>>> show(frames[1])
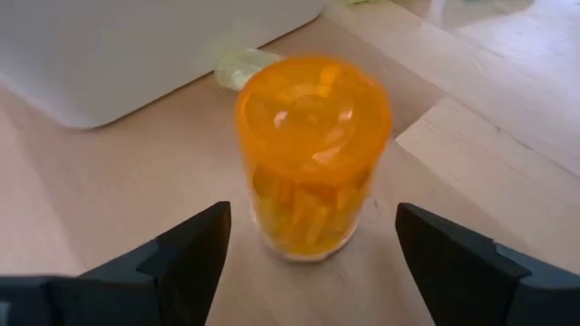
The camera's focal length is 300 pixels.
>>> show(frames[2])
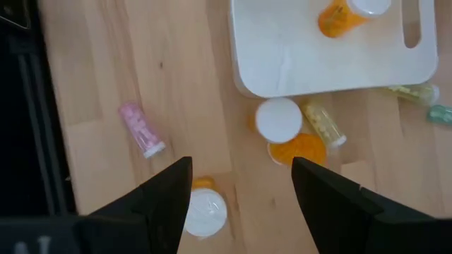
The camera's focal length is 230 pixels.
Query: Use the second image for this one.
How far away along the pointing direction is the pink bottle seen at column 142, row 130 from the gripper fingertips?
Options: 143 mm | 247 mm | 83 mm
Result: 143 mm
